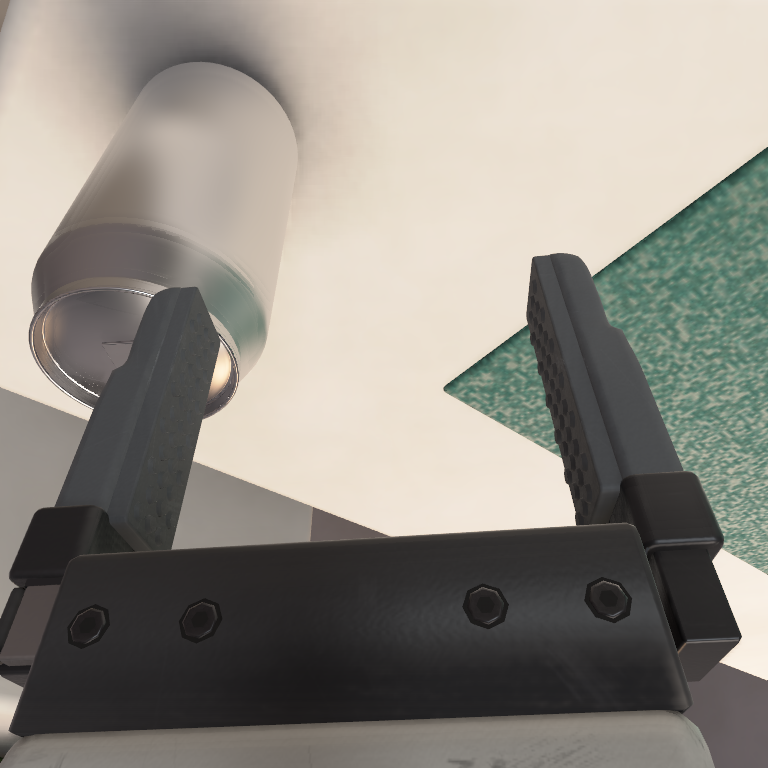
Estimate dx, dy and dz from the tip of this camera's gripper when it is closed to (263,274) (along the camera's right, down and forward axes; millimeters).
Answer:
(-28, -11, 27)

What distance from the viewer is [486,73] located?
0.208 metres

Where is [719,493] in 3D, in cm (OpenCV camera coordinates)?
(23.3, 7.6, 41.5)

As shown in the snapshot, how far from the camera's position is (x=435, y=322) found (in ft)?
0.971

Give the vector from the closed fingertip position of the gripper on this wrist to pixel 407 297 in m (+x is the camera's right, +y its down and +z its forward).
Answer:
(0.015, -0.023, 0.155)

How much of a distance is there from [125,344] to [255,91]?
4.03 inches

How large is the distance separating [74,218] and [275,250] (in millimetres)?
51

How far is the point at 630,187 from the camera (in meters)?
0.242

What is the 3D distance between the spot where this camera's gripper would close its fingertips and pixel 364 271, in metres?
0.147

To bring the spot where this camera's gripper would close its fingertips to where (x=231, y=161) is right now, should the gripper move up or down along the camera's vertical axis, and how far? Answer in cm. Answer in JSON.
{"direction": "up", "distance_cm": 4.3}

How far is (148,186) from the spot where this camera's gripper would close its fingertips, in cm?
6.2

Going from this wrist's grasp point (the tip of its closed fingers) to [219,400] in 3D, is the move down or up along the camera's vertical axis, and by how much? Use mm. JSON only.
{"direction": "down", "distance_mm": 22}

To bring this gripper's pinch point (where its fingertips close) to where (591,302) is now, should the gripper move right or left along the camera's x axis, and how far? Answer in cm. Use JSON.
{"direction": "right", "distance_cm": 4.2}

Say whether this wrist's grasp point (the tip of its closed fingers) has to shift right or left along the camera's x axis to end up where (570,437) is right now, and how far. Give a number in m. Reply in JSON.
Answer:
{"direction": "right", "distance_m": 0.035}

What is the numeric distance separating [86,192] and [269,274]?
48 millimetres

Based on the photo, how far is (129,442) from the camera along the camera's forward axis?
9.8 centimetres

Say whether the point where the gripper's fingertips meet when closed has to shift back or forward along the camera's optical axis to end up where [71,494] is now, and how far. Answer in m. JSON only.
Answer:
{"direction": "back", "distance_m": 0.037}

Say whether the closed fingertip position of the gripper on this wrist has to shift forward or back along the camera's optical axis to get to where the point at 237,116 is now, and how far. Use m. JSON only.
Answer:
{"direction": "forward", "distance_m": 0.049}

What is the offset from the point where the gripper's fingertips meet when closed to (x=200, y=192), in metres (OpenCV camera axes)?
(-0.042, -0.029, 0.019)

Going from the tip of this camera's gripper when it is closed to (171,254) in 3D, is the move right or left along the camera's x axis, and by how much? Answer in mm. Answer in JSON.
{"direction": "left", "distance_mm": 44}
